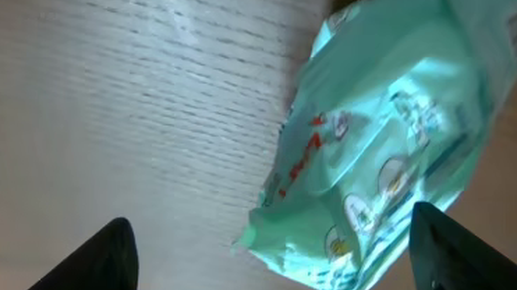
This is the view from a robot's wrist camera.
- What is the separation between the fingertips and the teal packet at (x=410, y=70)?
a: 1 inch
b: 2 inches
- b
